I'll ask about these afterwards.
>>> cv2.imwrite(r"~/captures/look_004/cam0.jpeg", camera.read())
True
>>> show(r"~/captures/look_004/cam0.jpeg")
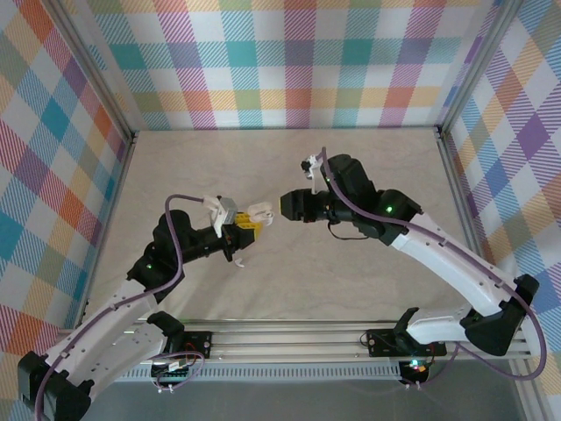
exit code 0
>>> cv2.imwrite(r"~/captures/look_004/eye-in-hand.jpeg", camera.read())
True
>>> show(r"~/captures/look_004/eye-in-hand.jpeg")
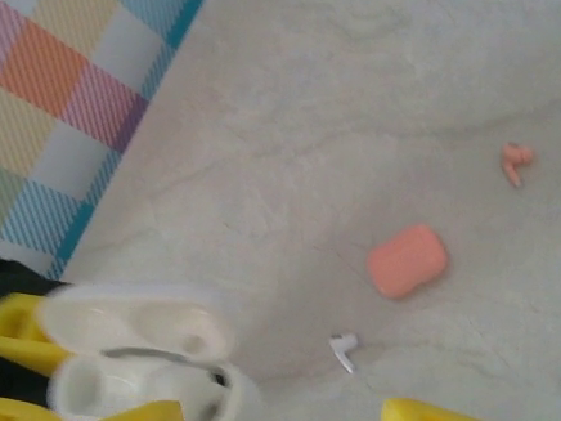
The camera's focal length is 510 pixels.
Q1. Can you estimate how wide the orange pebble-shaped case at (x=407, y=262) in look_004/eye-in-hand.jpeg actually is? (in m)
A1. 0.043 metres

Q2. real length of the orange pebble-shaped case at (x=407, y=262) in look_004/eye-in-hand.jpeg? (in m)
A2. 0.062 metres

